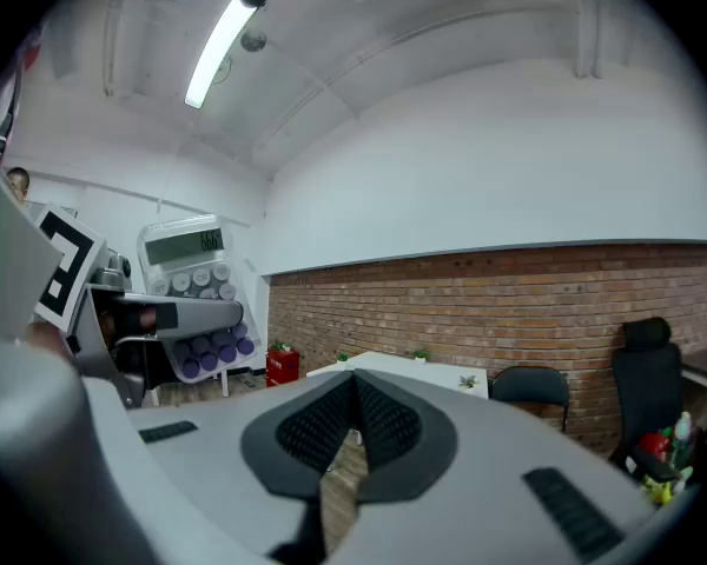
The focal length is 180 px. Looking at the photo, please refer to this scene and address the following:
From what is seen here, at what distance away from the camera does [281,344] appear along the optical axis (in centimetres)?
182.8

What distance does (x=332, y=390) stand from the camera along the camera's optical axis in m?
0.084

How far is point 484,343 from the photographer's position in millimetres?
842

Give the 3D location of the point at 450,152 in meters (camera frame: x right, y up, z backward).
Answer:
(0.627, 0.843, -0.912)

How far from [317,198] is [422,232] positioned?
3.738 feet

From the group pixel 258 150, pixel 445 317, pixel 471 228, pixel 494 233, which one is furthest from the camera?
pixel 258 150

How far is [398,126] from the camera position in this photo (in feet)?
3.779

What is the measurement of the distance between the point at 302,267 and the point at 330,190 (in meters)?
0.787

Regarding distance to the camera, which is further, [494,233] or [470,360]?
[470,360]

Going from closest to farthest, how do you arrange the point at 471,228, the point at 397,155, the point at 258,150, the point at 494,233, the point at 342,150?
the point at 494,233 → the point at 471,228 → the point at 397,155 → the point at 342,150 → the point at 258,150

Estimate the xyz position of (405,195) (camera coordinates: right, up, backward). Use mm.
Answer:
(348, 577, -1088)

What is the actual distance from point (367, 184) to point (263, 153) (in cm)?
181.4

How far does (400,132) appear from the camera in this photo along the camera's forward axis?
1.145m

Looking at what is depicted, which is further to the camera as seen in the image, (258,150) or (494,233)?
(258,150)

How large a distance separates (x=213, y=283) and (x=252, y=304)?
2.470 metres

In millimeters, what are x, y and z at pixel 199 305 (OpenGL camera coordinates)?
(-122, -18, -115)

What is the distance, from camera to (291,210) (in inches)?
76.16

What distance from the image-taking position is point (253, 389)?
1.778 m

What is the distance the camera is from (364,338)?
133.4 centimetres

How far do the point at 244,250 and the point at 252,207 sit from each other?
2.114 ft

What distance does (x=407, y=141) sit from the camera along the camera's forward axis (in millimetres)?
1104

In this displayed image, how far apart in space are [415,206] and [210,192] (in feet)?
8.141

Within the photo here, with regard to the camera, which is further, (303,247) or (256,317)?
(256,317)
